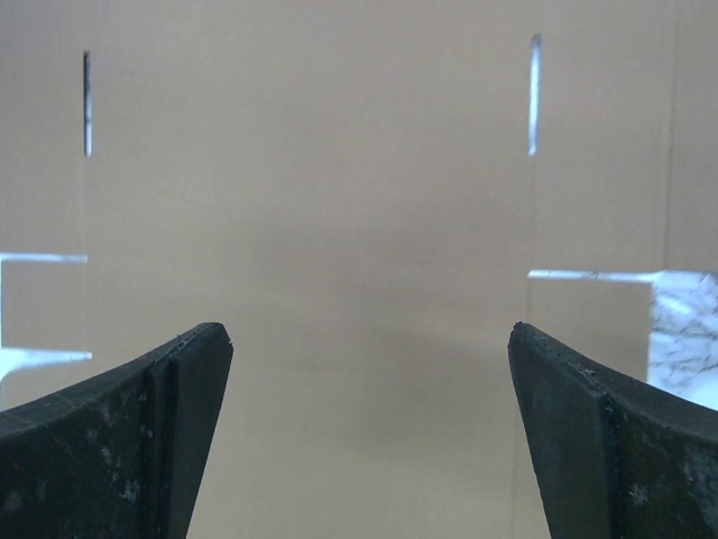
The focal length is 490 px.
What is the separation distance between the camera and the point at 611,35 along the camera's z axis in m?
0.24

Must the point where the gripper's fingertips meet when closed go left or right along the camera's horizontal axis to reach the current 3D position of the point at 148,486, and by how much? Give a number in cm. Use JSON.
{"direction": "left", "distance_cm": 4.6}

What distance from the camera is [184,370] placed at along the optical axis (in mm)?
118

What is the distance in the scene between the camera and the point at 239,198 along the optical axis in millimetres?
280

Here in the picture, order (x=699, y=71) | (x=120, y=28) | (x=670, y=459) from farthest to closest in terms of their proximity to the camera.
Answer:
1. (x=120, y=28)
2. (x=699, y=71)
3. (x=670, y=459)

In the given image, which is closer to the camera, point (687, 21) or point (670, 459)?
point (670, 459)

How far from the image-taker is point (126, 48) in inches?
11.52

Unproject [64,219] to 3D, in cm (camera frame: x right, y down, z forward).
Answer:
(-17.8, -3.0, 30.2)

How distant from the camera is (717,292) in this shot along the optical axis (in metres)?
0.23

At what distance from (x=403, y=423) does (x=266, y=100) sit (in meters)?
0.20

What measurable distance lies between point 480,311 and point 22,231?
280 millimetres

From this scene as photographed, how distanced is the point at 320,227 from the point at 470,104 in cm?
10.4

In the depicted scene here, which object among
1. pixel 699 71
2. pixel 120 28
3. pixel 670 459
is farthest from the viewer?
pixel 120 28

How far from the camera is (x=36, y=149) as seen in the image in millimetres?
305

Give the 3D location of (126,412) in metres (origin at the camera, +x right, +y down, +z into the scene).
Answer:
(-0.044, 0.027, 0.093)

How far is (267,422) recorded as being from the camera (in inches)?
11.00

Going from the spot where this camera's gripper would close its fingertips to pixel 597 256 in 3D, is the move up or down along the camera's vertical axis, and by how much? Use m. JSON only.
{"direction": "up", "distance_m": 0.026}

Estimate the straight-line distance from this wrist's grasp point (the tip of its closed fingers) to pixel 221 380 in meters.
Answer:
0.04

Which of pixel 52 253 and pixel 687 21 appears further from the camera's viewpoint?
pixel 52 253

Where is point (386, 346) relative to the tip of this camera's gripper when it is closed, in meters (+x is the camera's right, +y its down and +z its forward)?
(0.013, 0.022, 0.116)

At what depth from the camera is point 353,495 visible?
271 mm

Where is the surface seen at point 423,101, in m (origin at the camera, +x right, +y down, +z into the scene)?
(0.035, -0.090, 0.259)

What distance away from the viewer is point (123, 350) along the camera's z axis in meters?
0.30

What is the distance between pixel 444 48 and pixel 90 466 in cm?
24.7

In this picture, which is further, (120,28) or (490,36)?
(120,28)

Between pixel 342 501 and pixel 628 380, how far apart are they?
0.714 ft

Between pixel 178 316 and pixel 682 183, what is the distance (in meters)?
0.28
